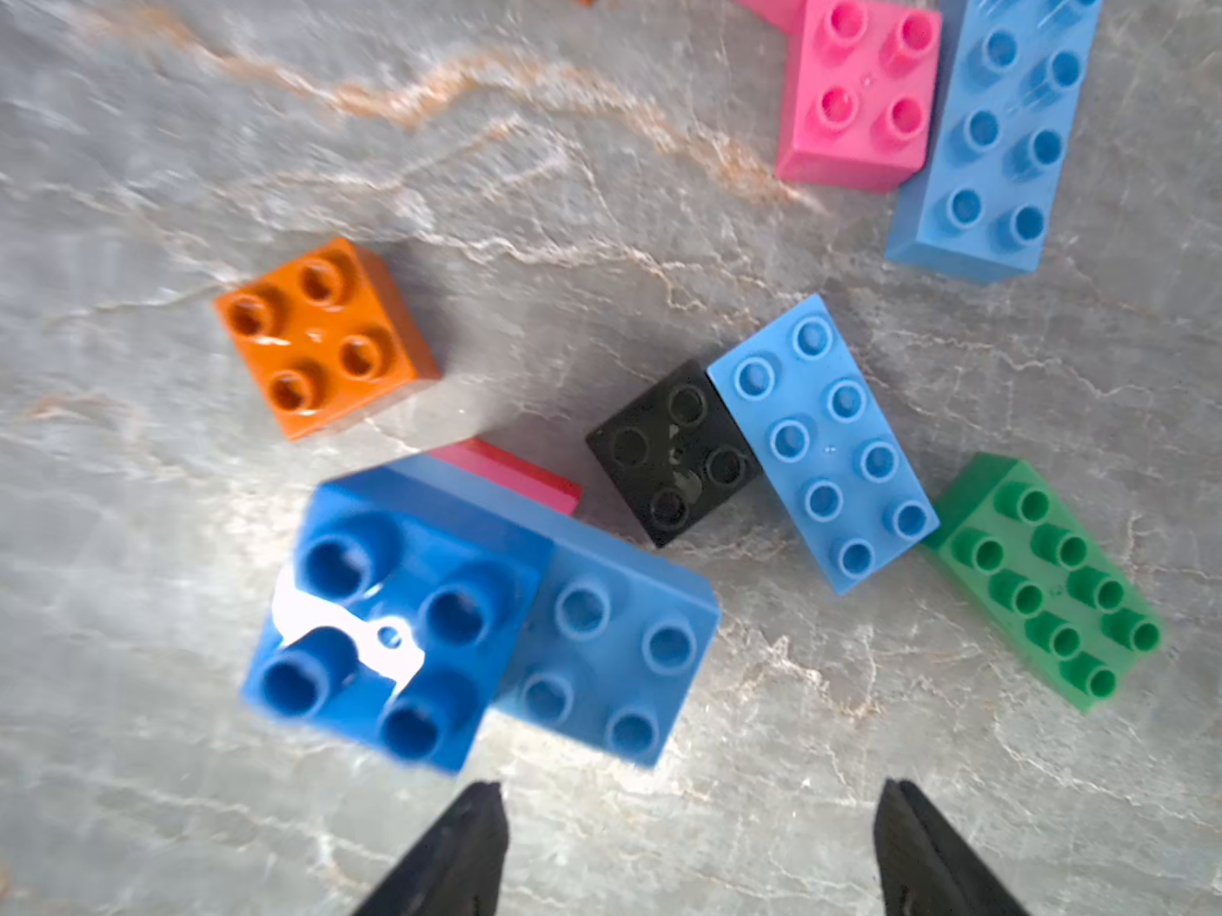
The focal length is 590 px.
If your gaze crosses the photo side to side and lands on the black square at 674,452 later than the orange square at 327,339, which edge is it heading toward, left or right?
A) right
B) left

A)

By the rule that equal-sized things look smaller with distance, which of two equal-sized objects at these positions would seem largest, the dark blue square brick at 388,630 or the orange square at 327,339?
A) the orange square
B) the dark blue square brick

B)

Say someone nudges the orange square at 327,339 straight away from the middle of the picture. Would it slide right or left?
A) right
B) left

B)

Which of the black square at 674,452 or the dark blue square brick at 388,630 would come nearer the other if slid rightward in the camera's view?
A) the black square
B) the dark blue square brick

B)

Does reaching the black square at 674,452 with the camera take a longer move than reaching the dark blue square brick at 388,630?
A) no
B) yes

B)

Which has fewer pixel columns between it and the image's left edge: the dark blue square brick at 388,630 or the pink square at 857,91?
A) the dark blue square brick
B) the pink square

A)

